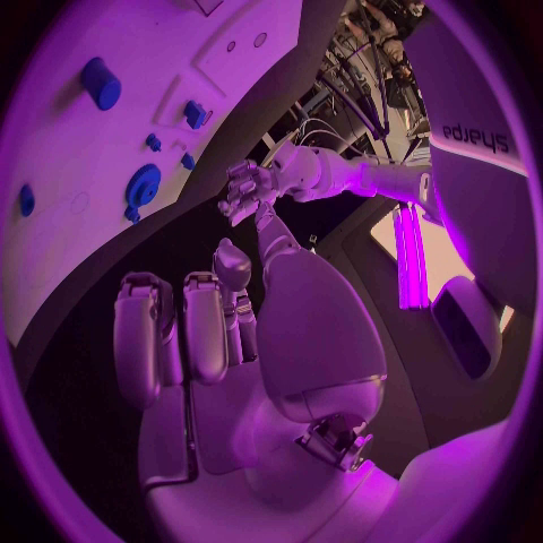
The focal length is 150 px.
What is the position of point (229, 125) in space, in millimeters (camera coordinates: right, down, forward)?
(-82, -254, 268)

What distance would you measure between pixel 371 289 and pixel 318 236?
180.9 cm

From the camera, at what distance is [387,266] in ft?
5.261

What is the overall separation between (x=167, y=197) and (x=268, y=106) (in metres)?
0.335

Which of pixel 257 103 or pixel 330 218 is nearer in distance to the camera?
pixel 257 103

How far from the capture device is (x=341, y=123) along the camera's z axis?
1.025 metres

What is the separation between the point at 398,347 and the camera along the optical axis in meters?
1.034

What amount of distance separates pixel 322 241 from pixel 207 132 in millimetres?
3240

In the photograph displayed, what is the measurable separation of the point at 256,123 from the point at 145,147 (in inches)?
14.47

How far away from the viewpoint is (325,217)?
3057 millimetres

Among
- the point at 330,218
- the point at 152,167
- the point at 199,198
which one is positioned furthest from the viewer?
the point at 330,218

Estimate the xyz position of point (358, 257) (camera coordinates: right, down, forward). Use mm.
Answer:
(1413, -172, 2119)

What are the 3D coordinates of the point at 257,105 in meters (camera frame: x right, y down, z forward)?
(-0.023, -0.323, 0.288)

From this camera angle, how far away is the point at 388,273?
153.9 centimetres

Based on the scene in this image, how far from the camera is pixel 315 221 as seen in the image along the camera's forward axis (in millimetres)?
3123

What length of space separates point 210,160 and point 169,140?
20.0cm

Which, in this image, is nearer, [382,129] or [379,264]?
[382,129]

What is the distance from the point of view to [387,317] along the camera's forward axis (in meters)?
1.289

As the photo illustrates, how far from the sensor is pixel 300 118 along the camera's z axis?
107.7 cm

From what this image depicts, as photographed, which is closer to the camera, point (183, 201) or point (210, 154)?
point (210, 154)

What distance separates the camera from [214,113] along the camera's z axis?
186 mm

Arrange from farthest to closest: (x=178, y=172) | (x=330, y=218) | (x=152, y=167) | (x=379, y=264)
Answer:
(x=330, y=218)
(x=379, y=264)
(x=178, y=172)
(x=152, y=167)

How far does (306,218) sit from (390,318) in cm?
231.7
